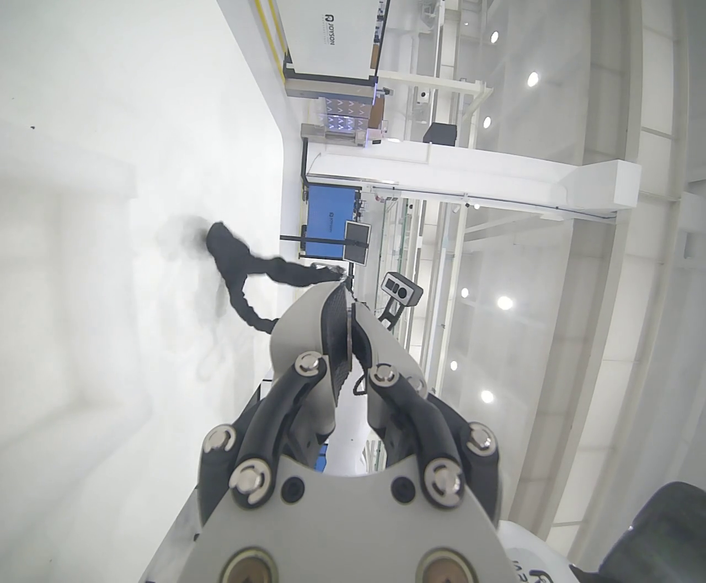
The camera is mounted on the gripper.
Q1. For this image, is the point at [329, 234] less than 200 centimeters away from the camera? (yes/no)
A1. no

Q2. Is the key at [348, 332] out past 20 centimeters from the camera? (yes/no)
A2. no

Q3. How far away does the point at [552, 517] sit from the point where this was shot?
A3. It's 385.4 centimeters away.

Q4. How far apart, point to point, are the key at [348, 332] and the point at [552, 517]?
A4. Around 603.5 centimeters, point to point.

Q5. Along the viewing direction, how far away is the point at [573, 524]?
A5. The depth is 381.5 centimeters.

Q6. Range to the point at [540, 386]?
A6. That's 390.0 centimeters.

